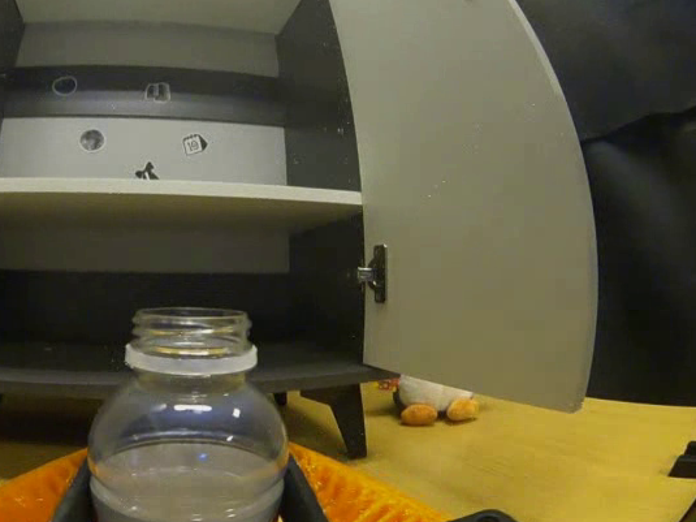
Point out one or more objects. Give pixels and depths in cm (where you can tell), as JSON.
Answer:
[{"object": "wooden table", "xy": [593, 478]}, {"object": "small plush toy", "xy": [432, 397], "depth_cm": 59.2}, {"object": "grey cabinet", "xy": [146, 203]}]

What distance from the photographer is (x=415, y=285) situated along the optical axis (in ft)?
1.216

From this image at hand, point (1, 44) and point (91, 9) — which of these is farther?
point (91, 9)

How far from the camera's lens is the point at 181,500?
0.087 metres

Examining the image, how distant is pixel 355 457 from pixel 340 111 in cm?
47.2

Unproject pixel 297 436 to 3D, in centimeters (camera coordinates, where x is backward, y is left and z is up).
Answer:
(-50.8, 5.1, -26.2)

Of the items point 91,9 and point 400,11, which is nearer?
point 400,11

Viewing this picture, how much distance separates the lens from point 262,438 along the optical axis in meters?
0.105

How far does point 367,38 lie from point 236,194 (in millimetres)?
257

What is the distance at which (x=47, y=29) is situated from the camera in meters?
0.470

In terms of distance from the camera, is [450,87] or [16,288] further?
[16,288]

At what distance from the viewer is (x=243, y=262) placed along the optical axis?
1.998 ft

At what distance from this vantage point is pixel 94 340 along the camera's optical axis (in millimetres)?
485

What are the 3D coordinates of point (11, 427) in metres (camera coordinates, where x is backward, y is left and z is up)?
(-0.365, 0.410, -0.258)

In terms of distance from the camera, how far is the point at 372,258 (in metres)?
0.426

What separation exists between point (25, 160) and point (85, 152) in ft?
0.322

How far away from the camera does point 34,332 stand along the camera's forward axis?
0.451 metres

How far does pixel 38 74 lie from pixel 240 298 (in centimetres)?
53.8
